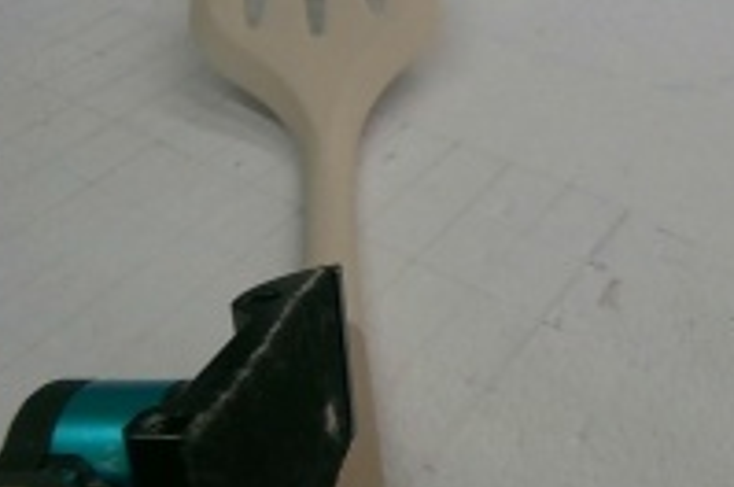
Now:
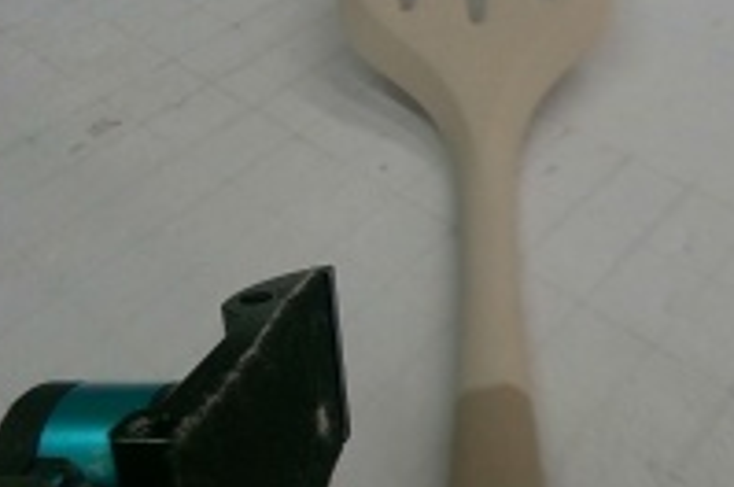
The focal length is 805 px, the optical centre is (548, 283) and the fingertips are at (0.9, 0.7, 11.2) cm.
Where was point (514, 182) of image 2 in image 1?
[355, 168]
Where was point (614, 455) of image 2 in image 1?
[438, 375]
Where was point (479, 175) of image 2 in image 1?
[323, 164]
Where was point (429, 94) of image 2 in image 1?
[277, 98]
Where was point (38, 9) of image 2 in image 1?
out of view
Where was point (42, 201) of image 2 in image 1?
out of view
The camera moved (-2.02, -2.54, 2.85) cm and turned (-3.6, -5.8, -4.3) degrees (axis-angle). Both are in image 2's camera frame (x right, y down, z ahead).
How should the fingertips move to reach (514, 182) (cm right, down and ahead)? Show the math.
Match in image 1: (355, 168)
Lens distortion: small
Corrected for the turn = (355, 168) rotated by (3.6, 5.8, 4.3) degrees = (449, 107)
Disparity in y = 107 - 182 = -75 px
Pixels from centre = 107 - 283 = -176 px
Depth = (focal length × move down - pixels from centre × move ahead) / disparity = (805 × (-2.54) - (-176) × 2.85) / (-75) = (-2044.7 - (-501.6)) / (-75) = -1543.1 / (-75) = 20.6 cm
Right of the camera = (x - centre x) × depth / focal length = (514 - 548) × 20.6 / 805 = -0.9 cm
Down from the camera = (y - centre y) × depth / focal length = (182 - 283) × 20.6 / 805 = -2.6 cm
Offset = (right, down, depth) - fingertips = (-0.9, -2.6, 20.6) - (0.9, 0.7, 11.2) = (-1.8, -3.3, 9.4) cm
If I closed now, would that point be between the fingertips? no
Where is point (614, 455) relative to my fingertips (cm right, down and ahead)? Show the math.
Match in image 1: (438, 375)
Lens distortion: small
Corrected for the turn = (438, 375) rotated by (3.6, 5.8, 4.3) degrees = (516, 318)
Disparity in y = 318 - 455 = -137 px
Pixels from centre = 318 - 283 = 35 px
Depth = (focal length × move down - pixels from centre × move ahead) / disparity = (805 × (-2.54) - 35 × 2.85) / (-137) = (-2044.7 - 99.75) / (-137) = -2144.45 / (-137) = 15.7 cm
Right of the camera = (x - centre x) × depth / focal length = (614 - 548) × 15.7 / 805 = 1.3 cm
Down from the camera = (y - centre y) × depth / focal length = (455 - 283) × 15.7 / 805 = 3.4 cm
Offset = (right, down, depth) - fingertips = (1.3, 3.4, 15.7) - (0.9, 0.7, 11.2) = (0.4, 2.7, 4.5) cm
If I closed now, would that point be between the fingertips? no
